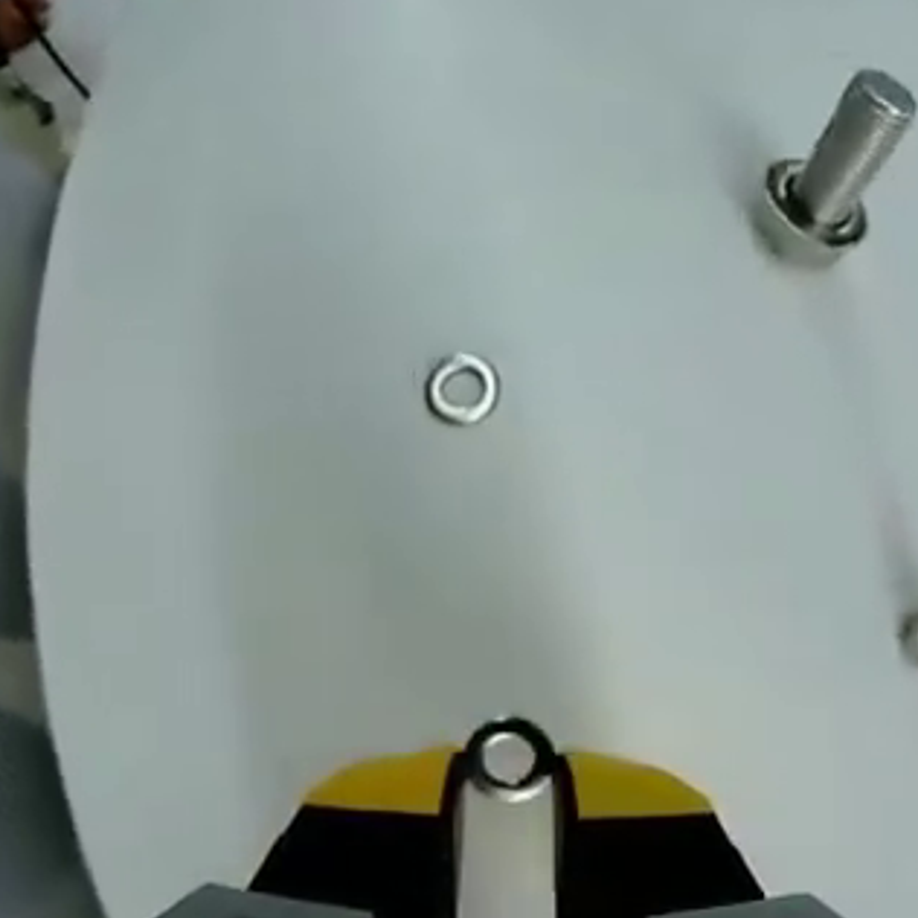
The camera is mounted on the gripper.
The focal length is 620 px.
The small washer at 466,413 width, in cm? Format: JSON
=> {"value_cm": 1.9}
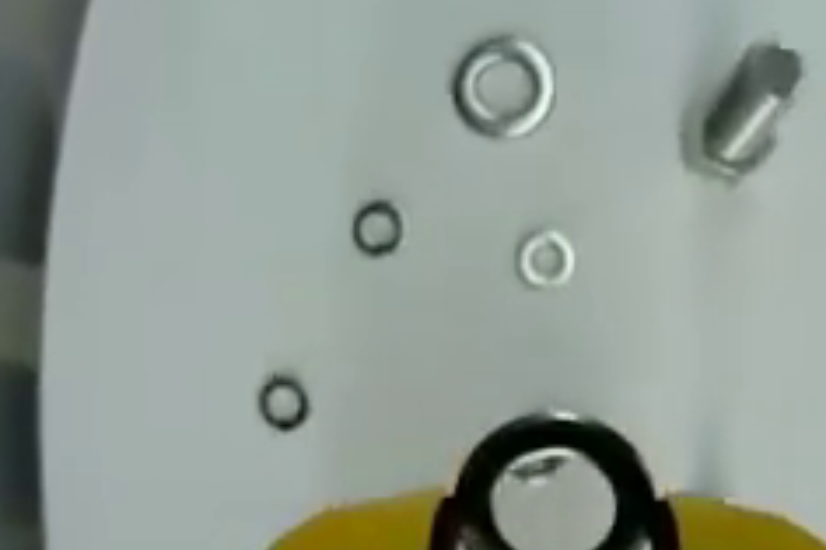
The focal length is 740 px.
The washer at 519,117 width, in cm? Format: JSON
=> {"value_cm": 3.5}
